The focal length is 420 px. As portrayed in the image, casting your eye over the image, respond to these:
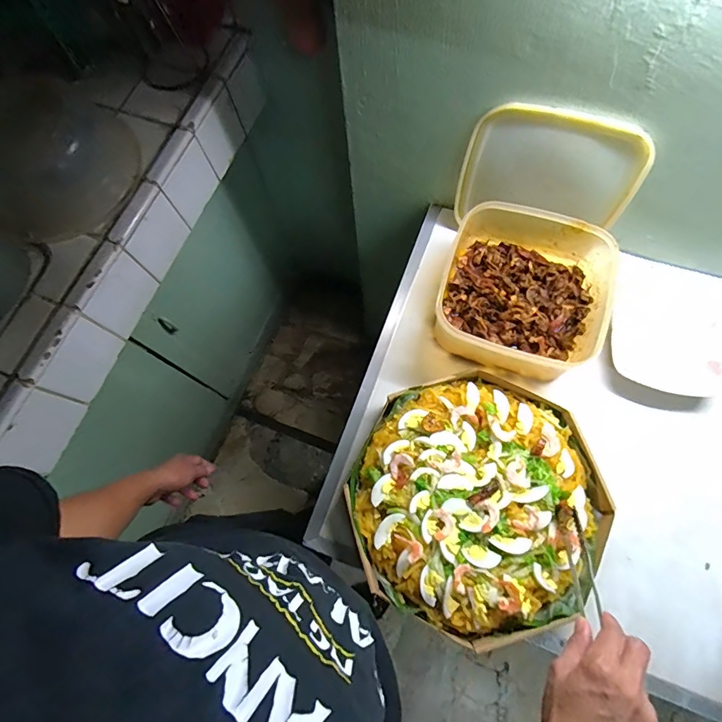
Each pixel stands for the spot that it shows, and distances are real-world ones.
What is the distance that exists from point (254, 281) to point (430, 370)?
68.6 centimetres

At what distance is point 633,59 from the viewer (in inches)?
16.34

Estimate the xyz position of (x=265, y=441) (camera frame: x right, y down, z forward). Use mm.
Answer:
(-296, 249, 1308)

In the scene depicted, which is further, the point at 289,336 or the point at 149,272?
the point at 289,336

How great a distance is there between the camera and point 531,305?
1.964ft

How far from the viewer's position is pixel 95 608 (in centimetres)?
19.6

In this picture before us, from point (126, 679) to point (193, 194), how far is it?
697 millimetres

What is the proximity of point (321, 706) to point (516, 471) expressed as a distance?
0.367m

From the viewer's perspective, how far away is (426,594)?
19.18 inches

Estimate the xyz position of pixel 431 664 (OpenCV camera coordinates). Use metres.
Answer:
(0.183, 0.787, 1.097)

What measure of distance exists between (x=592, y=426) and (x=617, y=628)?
0.261m

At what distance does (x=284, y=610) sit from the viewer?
26.6cm

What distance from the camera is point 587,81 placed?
0.451 m

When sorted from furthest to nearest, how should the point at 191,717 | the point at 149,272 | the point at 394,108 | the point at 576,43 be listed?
the point at 149,272 → the point at 394,108 → the point at 576,43 → the point at 191,717

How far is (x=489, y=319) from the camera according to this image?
2.002ft

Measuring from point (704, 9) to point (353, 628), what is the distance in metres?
0.598

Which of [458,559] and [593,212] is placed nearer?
[458,559]

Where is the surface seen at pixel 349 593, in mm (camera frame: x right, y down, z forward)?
(-10, 209, 380)

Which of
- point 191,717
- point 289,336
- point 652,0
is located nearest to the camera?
point 191,717

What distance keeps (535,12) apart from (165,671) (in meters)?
0.582

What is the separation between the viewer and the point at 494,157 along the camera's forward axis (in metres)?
0.555

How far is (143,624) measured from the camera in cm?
19.9

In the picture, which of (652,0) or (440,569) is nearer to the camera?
(652,0)
